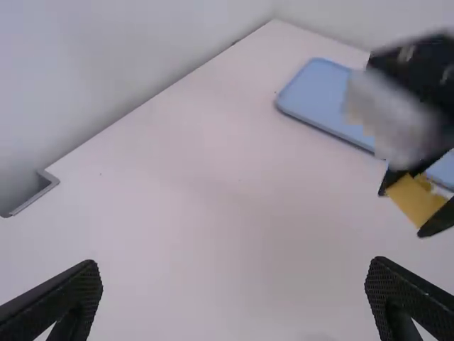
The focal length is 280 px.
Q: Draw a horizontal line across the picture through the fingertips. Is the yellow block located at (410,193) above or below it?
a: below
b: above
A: b
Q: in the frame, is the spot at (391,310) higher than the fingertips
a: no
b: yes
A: a
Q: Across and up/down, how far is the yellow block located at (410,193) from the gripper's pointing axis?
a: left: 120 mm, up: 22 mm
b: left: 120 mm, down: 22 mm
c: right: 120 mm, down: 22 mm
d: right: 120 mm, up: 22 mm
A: c
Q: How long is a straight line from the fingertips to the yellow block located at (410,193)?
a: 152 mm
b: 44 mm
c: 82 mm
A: a
